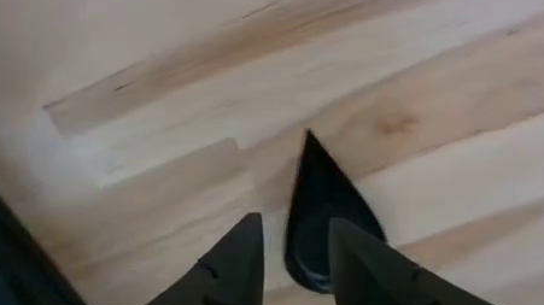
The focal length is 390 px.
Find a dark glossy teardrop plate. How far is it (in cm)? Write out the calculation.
Position in the image: (327, 198)
Edges: (286, 237), (352, 185)
Span in pixels = sqrt((352 - 286)^2 + (237 - 185)^2) = 84 px
Physical span: about 4.2 cm
Distance from the camera = focal length * physical span / span in pixels = 390 * 4.2 / 84 = 19.5 cm
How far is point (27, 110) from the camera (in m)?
0.170
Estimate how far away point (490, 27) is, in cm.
15.8
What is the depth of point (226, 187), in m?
0.189
